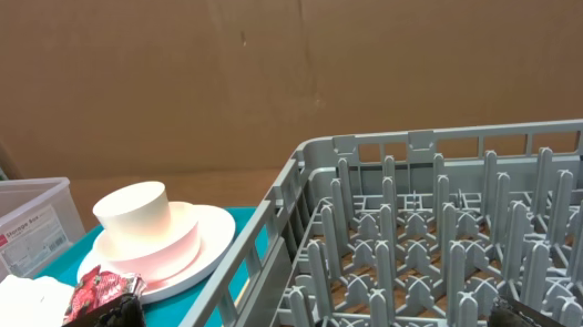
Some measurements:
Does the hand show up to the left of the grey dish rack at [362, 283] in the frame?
Yes
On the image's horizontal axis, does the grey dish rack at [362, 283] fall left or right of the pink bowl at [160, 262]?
right
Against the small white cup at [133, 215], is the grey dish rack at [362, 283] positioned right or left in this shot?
right
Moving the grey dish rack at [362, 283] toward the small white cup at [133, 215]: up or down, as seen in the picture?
up
